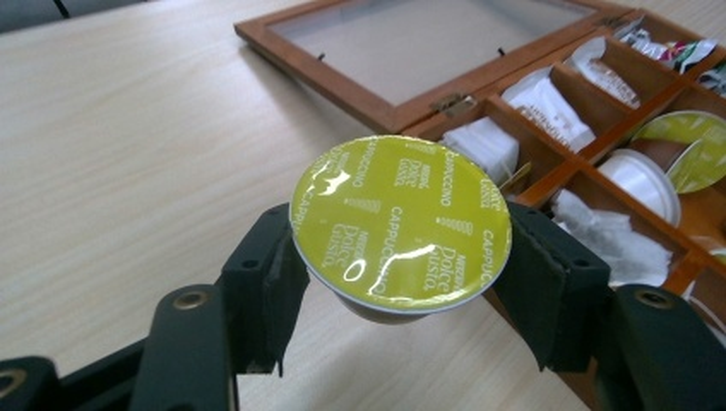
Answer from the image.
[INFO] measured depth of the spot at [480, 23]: 13.8 inches
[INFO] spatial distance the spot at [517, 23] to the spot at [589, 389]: 12.7 inches
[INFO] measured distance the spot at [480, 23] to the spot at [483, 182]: 12.4 inches
